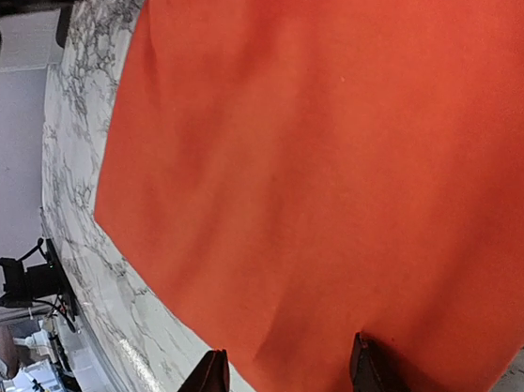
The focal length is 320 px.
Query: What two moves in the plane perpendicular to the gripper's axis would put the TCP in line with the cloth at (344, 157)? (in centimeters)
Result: 1.8 centimeters to the right, 5.8 centimeters up
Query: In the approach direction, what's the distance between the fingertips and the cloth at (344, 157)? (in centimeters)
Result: around 2.8 centimeters
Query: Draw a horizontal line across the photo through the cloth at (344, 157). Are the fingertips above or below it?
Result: below
